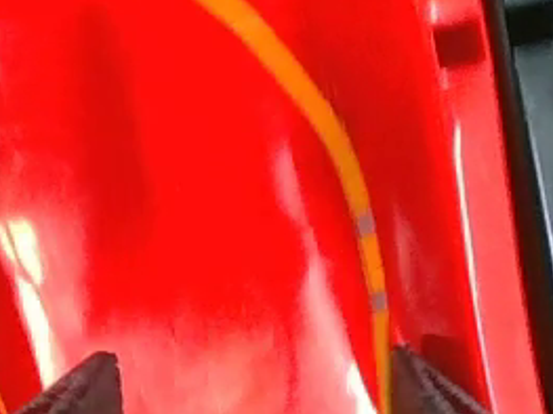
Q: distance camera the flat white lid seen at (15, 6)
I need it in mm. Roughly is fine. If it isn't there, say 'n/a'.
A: n/a
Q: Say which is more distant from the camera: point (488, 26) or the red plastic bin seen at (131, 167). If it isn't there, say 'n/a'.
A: The red plastic bin seen at (131, 167).
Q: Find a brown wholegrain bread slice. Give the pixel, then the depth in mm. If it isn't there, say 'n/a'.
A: n/a
